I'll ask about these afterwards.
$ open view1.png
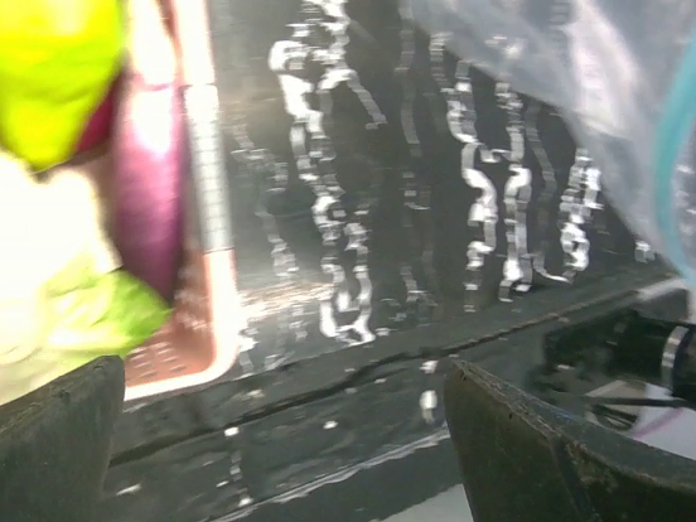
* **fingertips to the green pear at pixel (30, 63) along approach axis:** 12.1 centimeters
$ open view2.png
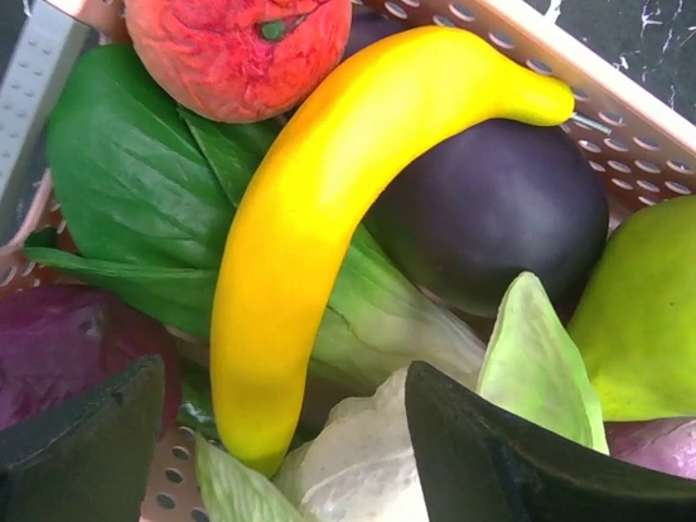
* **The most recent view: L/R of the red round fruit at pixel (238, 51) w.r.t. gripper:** Left
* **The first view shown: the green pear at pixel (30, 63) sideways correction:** Left by 9.7 centimeters
